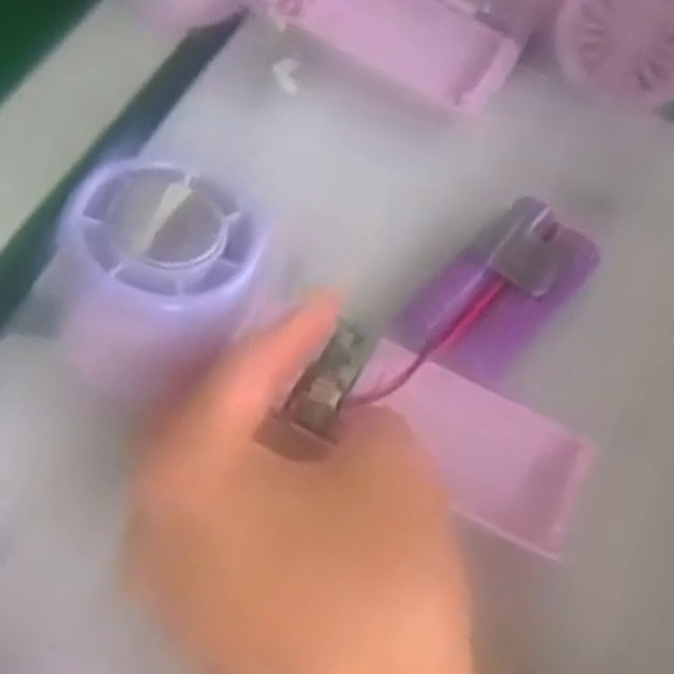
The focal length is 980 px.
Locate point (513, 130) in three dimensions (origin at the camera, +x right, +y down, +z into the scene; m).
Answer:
(0.066, -0.077, 0.373)

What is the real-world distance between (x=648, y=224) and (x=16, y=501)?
0.23 meters

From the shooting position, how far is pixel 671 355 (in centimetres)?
31.7

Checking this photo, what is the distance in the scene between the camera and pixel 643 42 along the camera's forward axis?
36.0 centimetres

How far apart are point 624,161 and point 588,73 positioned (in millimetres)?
36

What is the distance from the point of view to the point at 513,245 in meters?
0.32

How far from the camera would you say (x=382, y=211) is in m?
0.37

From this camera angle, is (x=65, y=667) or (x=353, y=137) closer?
(x=65, y=667)

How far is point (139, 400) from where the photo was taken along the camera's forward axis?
287 millimetres

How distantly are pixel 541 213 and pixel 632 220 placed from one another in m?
0.05

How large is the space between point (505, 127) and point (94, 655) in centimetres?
23.7

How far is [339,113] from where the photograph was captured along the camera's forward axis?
1.240 feet

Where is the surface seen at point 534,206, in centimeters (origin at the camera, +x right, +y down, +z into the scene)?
(6.6, -4.3, 32.8)

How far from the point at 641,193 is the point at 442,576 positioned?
0.663 ft

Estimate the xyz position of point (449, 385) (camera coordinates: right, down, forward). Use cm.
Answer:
(3.4, 1.5, 29.7)

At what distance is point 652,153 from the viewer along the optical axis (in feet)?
1.19

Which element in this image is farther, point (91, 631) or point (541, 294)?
point (541, 294)

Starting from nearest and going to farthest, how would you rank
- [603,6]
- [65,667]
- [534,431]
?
1. [65,667]
2. [534,431]
3. [603,6]

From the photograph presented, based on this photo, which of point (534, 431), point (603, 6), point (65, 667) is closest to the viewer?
point (65, 667)

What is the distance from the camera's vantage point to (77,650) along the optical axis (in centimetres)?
26.0

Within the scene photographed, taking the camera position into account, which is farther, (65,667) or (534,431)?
(534,431)

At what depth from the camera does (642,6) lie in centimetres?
35.6

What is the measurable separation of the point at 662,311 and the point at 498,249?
6.1 centimetres
